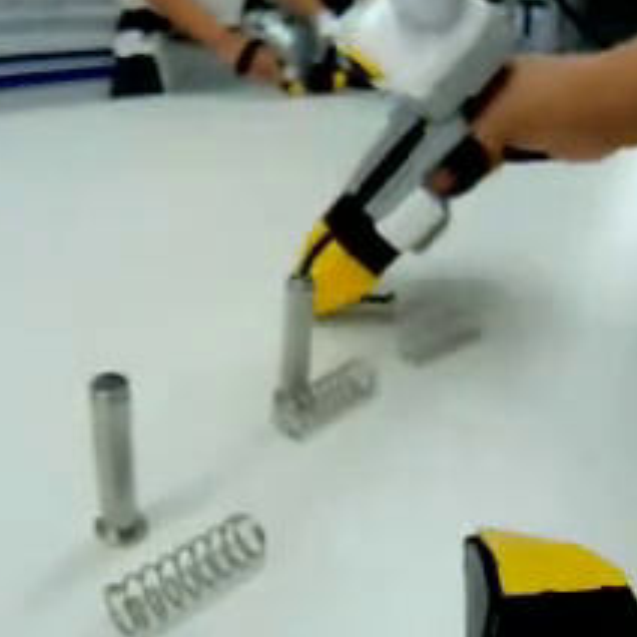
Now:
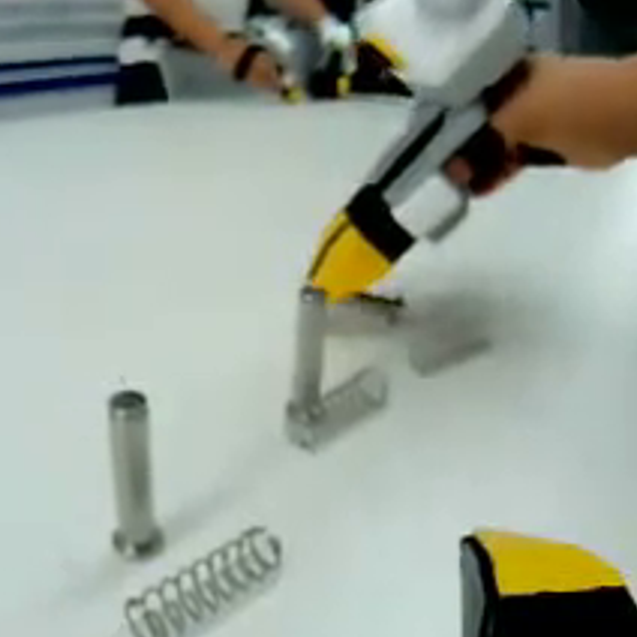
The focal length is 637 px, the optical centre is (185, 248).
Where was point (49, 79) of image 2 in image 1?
[45, 72]
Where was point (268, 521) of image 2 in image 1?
[252, 508]
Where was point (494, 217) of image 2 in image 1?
[482, 212]
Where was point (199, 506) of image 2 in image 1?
[185, 493]
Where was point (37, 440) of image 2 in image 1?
[24, 427]
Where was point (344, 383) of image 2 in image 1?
[332, 371]
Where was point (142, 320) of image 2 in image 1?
[132, 309]
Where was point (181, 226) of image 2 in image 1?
[174, 217]
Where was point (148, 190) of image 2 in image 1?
[141, 182]
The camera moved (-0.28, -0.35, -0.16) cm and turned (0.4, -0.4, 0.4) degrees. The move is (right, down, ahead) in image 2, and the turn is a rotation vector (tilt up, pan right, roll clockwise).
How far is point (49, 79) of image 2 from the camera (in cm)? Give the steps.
In image 1: (45, 72)
Lens distortion: too large to triangulate
Depth by eye ≈ 246.8 cm
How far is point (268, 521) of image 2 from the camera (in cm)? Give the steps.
In image 1: (252, 508)
Lens distortion: too large to triangulate
Depth by eye ≈ 20.5 cm
